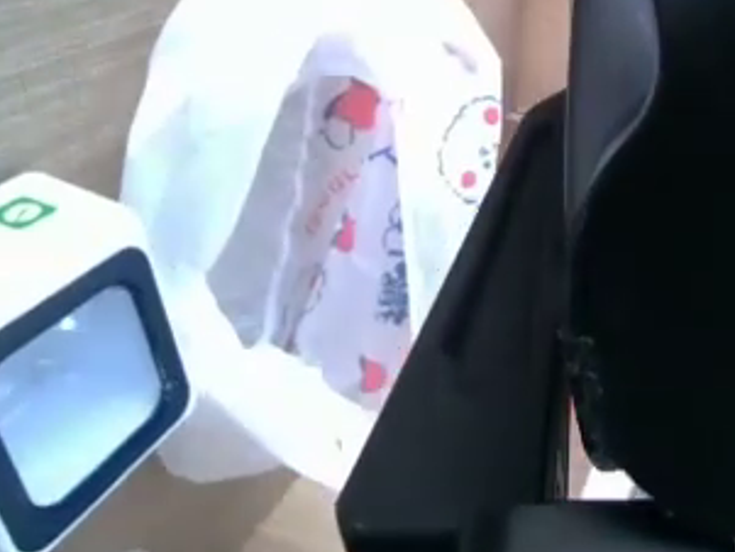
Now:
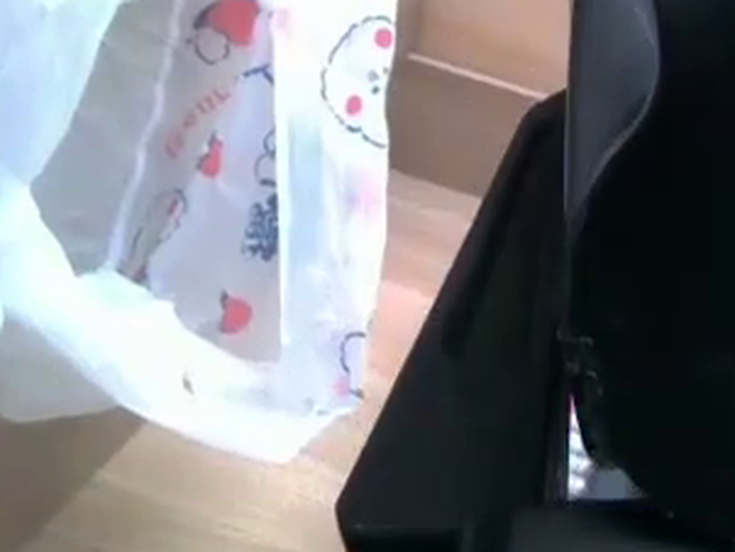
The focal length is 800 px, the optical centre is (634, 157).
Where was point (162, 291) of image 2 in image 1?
[311, 359]
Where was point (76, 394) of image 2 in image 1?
[245, 455]
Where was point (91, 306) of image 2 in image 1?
[255, 374]
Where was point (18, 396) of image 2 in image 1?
[198, 460]
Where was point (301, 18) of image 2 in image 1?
[416, 102]
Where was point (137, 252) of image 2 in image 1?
[287, 324]
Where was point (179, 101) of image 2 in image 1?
[315, 185]
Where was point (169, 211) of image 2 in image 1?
[311, 284]
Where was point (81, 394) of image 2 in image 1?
[250, 455]
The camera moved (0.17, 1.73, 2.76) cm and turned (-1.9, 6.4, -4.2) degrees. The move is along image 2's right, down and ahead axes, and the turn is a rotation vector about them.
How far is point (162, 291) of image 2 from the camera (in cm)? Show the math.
Same point in image 1: (311, 359)
Lens distortion: small
With the camera's turn undone = (311, 359) rotated by (1.9, -6.4, 4.2) degrees = (191, 313)
Parallax in x = 191 - 162 = 29 px
Pixels from centre = 191 - 634 = -443 px
Depth = (focal length * move right - pixels from centre * move ahead) / parallax = (800 * 0.17 - (-443) * 2.76) / 29 = (136 - (-1222.68)) / 29 = 1358.68 / 29 = 46.9 cm
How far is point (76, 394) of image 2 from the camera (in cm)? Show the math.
Same point in image 1: (245, 455)
Lens distortion: too large to triangulate
Depth: about 39.3 cm
